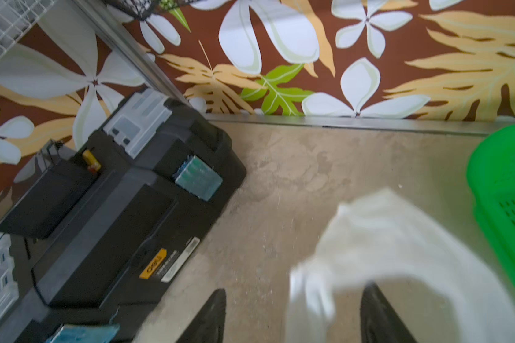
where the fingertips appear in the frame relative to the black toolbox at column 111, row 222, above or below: below
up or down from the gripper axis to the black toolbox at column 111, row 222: down
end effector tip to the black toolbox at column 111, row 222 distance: 10.4 in
